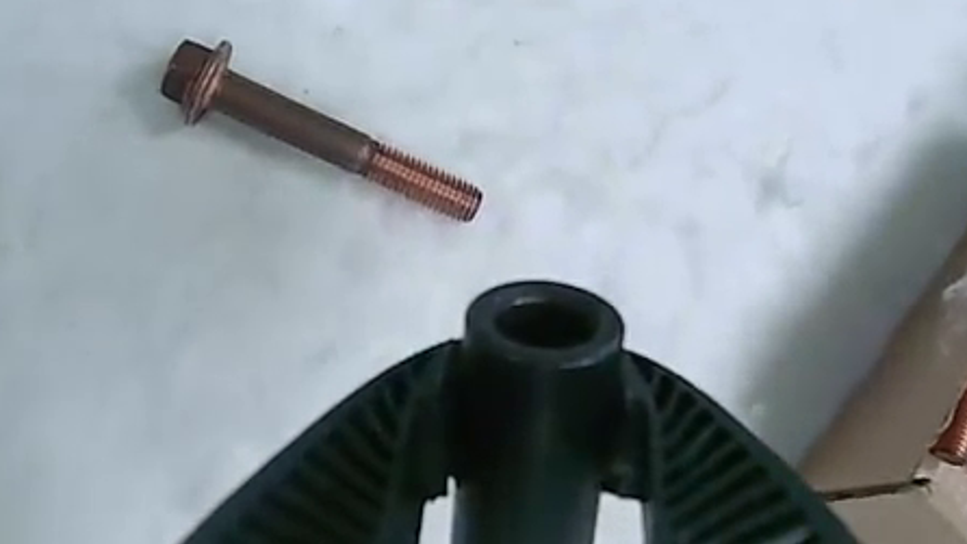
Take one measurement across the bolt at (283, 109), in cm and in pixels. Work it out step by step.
True size ~ 6.5 cm
Opposite edges: (168, 67), (445, 169)
Apparent size = sqrt((445 - 168)**2 + (169 - 67)**2) = 295 px
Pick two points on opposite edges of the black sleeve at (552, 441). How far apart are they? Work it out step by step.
True size ~ 2.1 cm
Opposite edges: (452, 430), (618, 449)
Apparent size = sqrt((618 - 452)**2 + (449 - 430)**2) = 167 px
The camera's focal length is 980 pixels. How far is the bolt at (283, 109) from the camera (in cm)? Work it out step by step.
Distance = focal length * true size / apparent size = 980 * 6.5 / 295 = 21.6 cm
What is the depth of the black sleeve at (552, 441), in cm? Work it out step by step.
Distance = focal length * true size / apparent size = 980 * 2.1 / 167 = 12.3 cm
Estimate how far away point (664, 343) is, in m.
0.241
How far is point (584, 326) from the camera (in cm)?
12.8
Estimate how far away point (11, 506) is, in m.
0.189
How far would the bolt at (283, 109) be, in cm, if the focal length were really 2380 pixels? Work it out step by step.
Distance = focal length * true size / apparent size = 2380 * 6.5 / 295 = 52.4 cm
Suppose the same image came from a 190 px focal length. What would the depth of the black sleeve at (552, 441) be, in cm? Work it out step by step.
Distance = focal length * true size / apparent size = 190 * 2.1 / 167 = 2.4 cm
